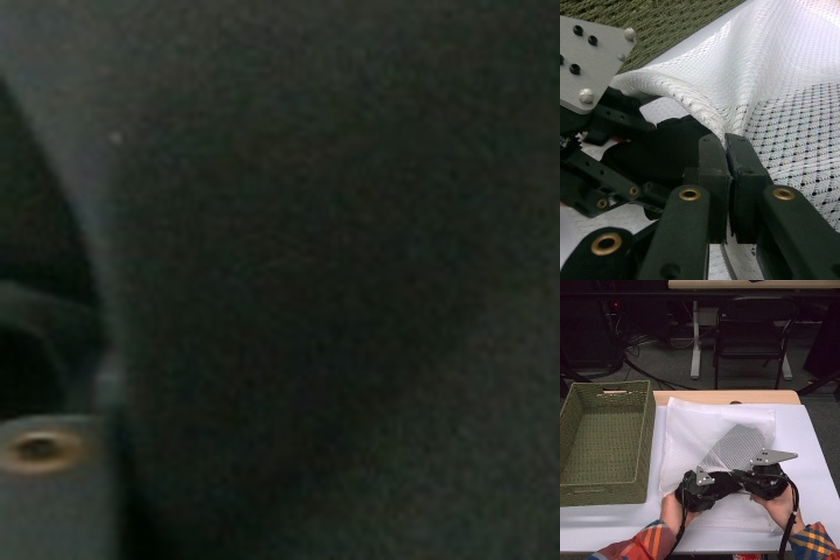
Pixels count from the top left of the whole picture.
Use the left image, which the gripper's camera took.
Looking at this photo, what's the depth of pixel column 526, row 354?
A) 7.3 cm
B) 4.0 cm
A
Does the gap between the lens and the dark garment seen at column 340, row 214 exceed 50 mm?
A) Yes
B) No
A
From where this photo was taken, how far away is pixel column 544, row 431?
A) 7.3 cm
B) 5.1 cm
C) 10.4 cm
A
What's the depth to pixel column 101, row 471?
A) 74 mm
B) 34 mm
A
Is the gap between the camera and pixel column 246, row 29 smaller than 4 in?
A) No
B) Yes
B
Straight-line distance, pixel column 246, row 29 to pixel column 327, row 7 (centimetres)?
0.6 cm
